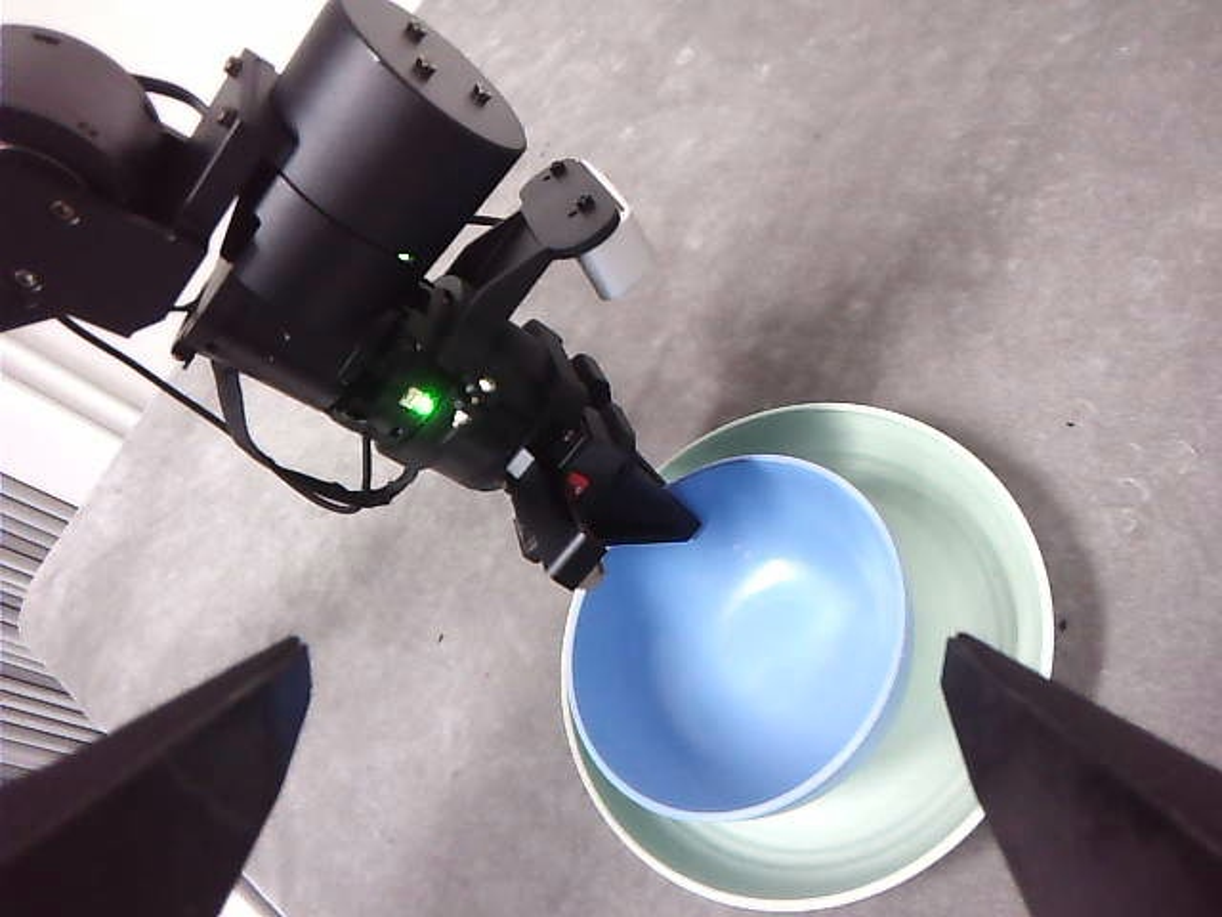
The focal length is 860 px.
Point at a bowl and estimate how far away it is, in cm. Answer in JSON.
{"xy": [736, 654], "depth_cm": 34.8}
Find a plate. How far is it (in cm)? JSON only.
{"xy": [833, 851], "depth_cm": 31.1}
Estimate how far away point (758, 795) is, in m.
0.30
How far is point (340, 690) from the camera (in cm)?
47.8
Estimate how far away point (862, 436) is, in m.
0.36
